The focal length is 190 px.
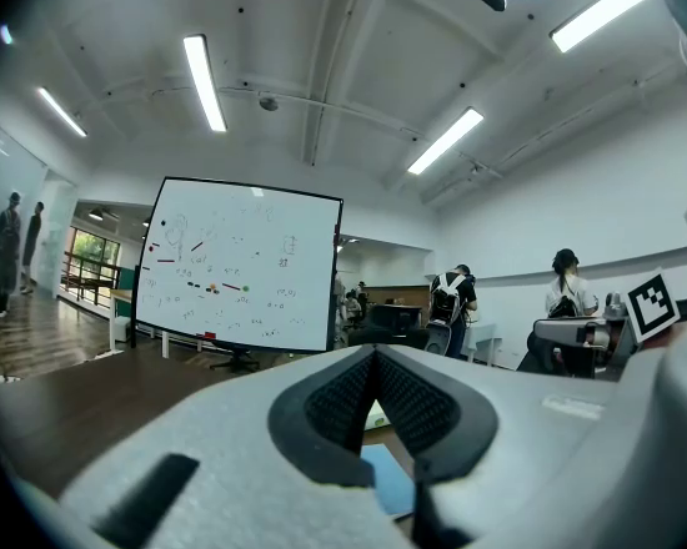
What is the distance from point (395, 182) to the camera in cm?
311.4

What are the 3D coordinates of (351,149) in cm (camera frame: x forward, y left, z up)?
(275.2, -9.0, 209.6)

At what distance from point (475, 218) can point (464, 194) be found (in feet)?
2.021

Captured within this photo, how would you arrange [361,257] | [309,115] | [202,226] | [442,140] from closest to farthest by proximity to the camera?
[202,226] < [442,140] < [309,115] < [361,257]

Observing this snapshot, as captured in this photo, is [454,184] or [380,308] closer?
[380,308]

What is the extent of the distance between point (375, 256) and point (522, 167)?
472.8 centimetres

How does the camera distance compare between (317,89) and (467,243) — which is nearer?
(317,89)

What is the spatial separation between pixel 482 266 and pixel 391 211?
1.931 metres

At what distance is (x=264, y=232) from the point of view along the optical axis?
0.989 m

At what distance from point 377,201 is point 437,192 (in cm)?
120.8

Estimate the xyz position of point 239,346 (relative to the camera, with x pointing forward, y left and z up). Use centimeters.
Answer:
(92.3, 54.8, -37.9)

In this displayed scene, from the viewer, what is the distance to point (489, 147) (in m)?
1.852

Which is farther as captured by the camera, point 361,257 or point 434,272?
point 361,257

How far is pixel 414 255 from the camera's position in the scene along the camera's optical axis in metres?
4.452

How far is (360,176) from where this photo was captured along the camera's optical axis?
3.308m

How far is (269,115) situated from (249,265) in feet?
8.896

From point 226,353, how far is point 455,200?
4.675 m

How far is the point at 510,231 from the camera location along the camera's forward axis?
2.060 m

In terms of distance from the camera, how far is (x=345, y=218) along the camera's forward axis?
125.77 inches

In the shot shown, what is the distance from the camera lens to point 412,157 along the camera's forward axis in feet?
8.372

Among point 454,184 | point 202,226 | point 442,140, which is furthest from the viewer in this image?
point 454,184

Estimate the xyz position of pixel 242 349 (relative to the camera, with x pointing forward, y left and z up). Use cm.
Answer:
(208.7, 119.3, -90.0)

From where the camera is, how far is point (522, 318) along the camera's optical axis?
187.1 cm
